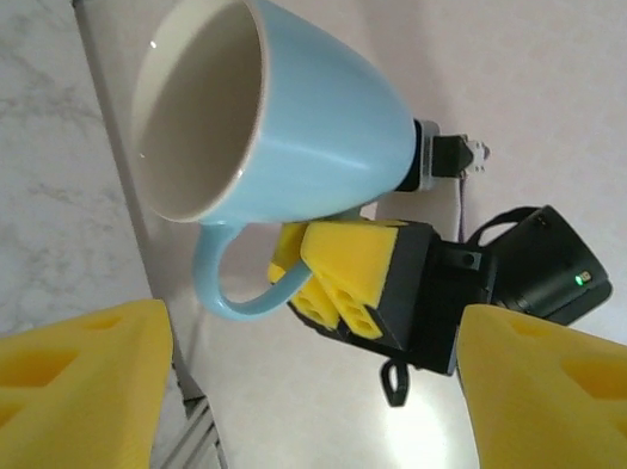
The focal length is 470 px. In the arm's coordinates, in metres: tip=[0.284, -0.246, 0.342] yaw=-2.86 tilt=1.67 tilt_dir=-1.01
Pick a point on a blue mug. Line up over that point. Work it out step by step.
Blue mug: pixel (319, 124)
Going straight down, the gripper lands: left of the image
Offset right in the image ≈ -0.032 m (measured parallel to the ground, though from here the point appears right of the landing spot)
Offset up in the image ≈ 0.073 m
Image right, in the arm's axes = (cos(yaw), sin(yaw)) = (cos(-2.86), sin(-2.86)) = (-0.961, -0.278)
Image up, in the arm's axes = (-sin(yaw), cos(yaw)) = (0.278, -0.961)
Move = offset right × image right + offset up × image up = -0.032 × (-0.961, -0.278) + 0.073 × (0.278, -0.961) = (0.051, -0.061) m
Target = tip + move = (0.284, -0.246) + (0.051, -0.061) = (0.335, -0.307) m
Distance to move = √(0.051² + (-0.061)²) = 0.080 m
Lined up already (within 0.02 m)? 0.080 ≥ 0.02, so no
